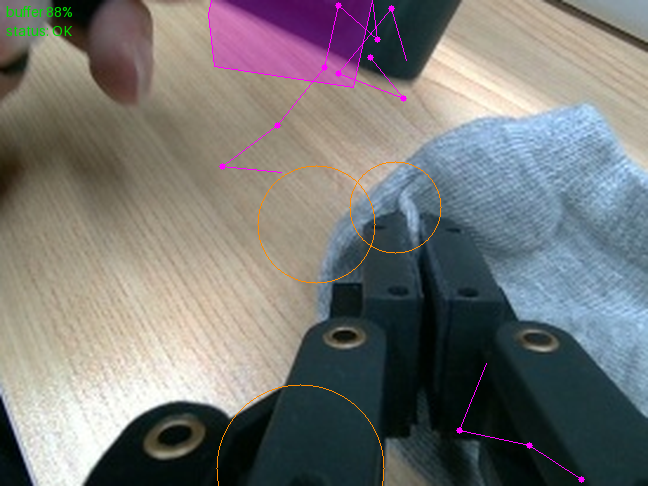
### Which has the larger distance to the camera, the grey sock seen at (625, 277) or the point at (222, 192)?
Between the grey sock seen at (625, 277) and the point at (222, 192), the object deeper in the scene is the point at (222, 192).

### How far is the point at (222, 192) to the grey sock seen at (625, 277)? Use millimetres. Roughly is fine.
In the real scene, the point at (222, 192) and the grey sock seen at (625, 277) are separated by 104 millimeters, point to point.

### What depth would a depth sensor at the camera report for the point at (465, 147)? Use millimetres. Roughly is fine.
Relative to the camera, the point at (465, 147) sits at a depth of 99 millimeters.

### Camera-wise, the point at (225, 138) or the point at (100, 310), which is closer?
Of the point at (225, 138) and the point at (100, 310), the shallower in depth is the point at (100, 310).

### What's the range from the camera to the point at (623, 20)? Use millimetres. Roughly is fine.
The point at (623, 20) has a depth from the camera of 160 millimeters.

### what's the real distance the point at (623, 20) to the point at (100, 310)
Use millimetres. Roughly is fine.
The point at (623, 20) and the point at (100, 310) sit about 181 millimeters from each other.

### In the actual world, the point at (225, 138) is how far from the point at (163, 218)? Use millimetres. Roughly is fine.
Taking depth into account, the point at (225, 138) and the point at (163, 218) are 32 millimeters apart.

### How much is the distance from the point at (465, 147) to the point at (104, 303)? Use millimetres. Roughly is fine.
The real-world distance between the point at (465, 147) and the point at (104, 303) is approximately 94 millimeters.

